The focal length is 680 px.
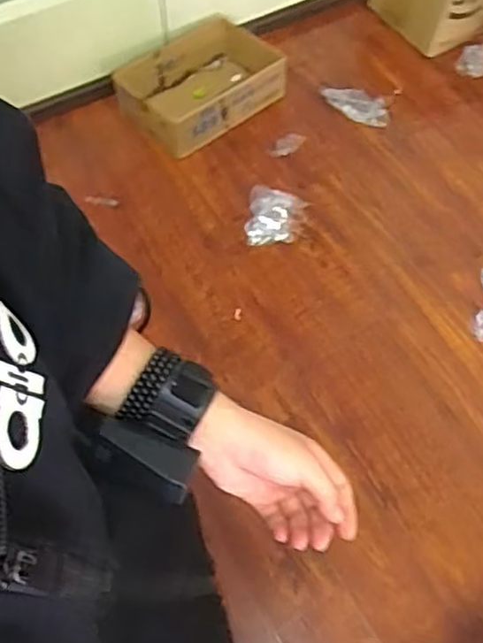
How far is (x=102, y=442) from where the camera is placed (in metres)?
0.450

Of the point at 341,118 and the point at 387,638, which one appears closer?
the point at 387,638

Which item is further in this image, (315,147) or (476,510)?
(315,147)

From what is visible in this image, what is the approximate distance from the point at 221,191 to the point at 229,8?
2.554ft

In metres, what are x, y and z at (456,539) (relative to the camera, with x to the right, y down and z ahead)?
(0.414, 0.413, 1.321)

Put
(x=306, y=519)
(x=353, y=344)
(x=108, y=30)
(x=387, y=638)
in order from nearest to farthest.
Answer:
(x=306, y=519) → (x=387, y=638) → (x=353, y=344) → (x=108, y=30)

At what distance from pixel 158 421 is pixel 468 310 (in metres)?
1.185

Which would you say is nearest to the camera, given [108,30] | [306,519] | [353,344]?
[306,519]

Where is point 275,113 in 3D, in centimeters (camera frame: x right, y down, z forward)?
(9.1, -55.4, 174.9)

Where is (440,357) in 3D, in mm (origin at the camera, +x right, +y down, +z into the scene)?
(437, 77, 1472)

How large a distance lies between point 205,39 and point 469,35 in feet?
2.594

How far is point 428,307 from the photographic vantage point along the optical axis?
1.517 metres

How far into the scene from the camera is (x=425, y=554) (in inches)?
51.77

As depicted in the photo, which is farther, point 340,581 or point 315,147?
point 315,147

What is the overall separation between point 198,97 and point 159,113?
141mm

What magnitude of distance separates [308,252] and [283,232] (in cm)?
7.7

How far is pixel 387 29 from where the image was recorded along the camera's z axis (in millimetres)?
1928

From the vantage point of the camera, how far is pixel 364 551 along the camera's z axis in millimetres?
1303

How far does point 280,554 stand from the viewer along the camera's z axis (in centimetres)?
128.1

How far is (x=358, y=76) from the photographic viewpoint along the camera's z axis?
5.995ft

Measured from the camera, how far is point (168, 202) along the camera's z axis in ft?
5.411

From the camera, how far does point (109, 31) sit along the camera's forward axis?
5.466 ft

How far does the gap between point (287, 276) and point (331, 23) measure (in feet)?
2.800
